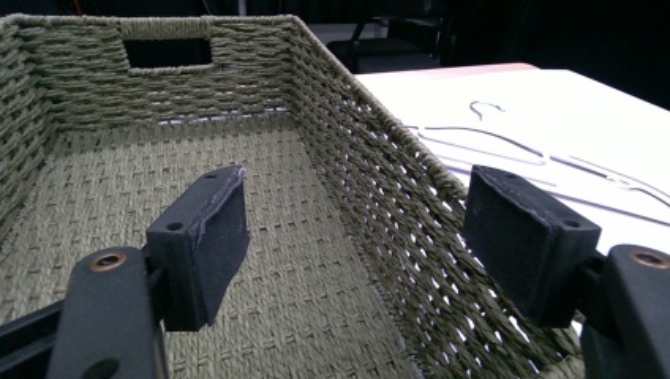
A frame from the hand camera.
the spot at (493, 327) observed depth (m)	0.145
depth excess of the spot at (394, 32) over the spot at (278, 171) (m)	1.538
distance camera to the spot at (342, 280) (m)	0.250
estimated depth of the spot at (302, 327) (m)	0.219
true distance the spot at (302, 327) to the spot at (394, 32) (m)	1.949
